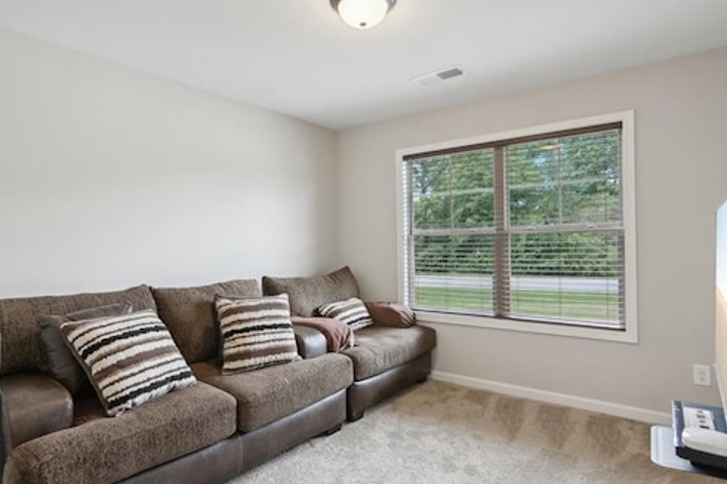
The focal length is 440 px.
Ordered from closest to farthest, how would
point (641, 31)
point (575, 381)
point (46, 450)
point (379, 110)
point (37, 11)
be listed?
point (46, 450) < point (37, 11) < point (641, 31) < point (575, 381) < point (379, 110)

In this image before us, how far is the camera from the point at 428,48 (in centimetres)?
273

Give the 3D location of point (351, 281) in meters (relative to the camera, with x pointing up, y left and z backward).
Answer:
(-0.39, 0.12, -4.27)

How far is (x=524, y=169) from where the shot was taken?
11.7ft

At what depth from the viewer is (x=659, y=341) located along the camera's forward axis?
9.84 feet

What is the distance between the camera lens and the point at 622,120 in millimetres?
3116

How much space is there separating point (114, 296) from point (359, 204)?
2552 mm

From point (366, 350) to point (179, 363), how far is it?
133 centimetres

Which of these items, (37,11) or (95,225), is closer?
(37,11)

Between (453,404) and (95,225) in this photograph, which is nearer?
(95,225)

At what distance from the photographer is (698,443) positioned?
132 cm

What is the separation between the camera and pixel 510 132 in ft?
11.8

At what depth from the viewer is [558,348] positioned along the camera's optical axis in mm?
3367

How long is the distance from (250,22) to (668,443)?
104 inches

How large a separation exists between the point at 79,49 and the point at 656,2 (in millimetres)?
3246

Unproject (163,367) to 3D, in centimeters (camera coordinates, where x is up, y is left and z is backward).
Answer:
(-63, 100, -215)

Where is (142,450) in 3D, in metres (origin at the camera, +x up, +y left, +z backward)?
(-0.88, 0.93, -1.80)

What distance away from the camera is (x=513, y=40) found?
2.65 meters

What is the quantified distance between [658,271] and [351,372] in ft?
7.12

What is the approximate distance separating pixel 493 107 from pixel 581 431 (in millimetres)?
2500

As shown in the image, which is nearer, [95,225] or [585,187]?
[95,225]

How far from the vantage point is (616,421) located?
304cm

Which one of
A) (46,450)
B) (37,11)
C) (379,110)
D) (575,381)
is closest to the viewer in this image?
(46,450)
